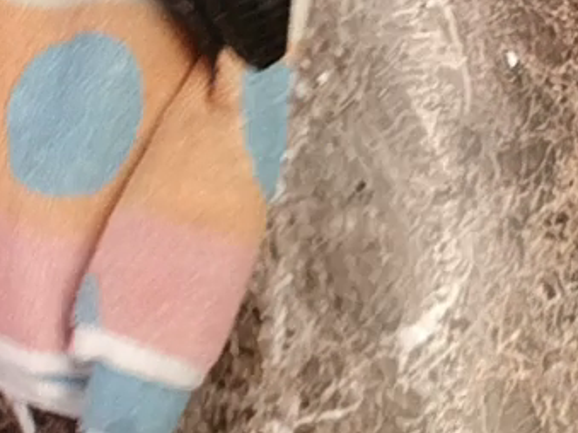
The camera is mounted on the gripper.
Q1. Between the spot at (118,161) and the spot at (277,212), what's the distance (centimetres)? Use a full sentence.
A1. The actual distance between the spot at (118,161) and the spot at (277,212) is close to 4.8 centimetres.

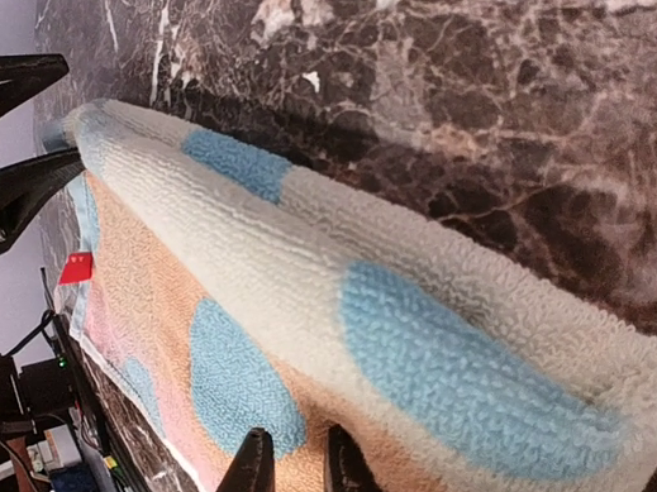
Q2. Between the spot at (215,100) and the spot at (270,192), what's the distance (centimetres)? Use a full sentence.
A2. The actual distance between the spot at (215,100) and the spot at (270,192) is close to 4.2 centimetres.

